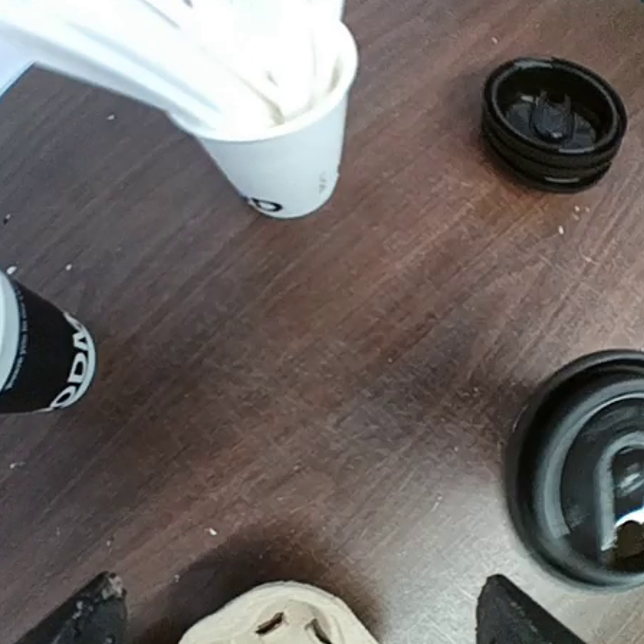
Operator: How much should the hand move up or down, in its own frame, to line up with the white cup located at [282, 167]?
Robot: The up/down move of the end effector in its own frame that lines it up with the white cup located at [282, 167] is 78 millimeters up.
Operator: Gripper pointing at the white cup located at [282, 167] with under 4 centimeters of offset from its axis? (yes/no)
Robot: no
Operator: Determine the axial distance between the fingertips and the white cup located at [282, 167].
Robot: The white cup located at [282, 167] is 168 millimeters ahead.
